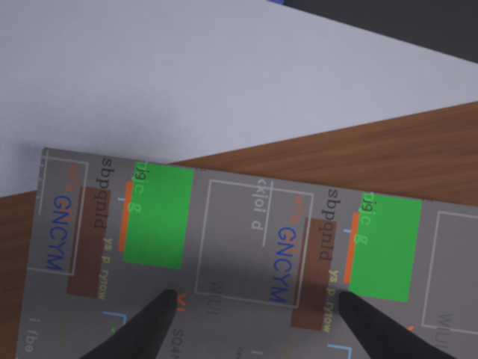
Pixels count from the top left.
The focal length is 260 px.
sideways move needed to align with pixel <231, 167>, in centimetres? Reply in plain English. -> In the left-right direction, pixel <231, 167> is displaced from the claw by 1.4 cm to the left.
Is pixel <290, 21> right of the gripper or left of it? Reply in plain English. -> Pixel <290, 21> is positioned to the gripper's right.
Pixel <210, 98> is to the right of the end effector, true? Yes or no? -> no
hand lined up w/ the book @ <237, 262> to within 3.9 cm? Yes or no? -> yes
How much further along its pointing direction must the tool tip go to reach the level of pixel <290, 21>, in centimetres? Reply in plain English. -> Ignoring sideways offset, pixel <290, 21> is ahead of the fingertips along the tool axis by 3.7 cm.
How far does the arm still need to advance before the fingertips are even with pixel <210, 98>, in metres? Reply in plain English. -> In the pointing direction, the distance still to close between the jaws and pixel <210, 98> is 0.037 m.
